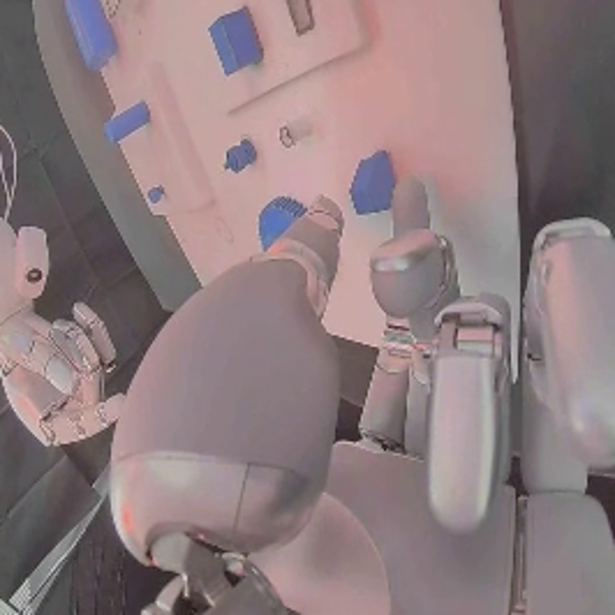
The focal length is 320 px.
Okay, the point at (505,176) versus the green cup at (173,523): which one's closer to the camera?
no green cup visible
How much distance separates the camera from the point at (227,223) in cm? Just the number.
26.2
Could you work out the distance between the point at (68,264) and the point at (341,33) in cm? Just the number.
111.2
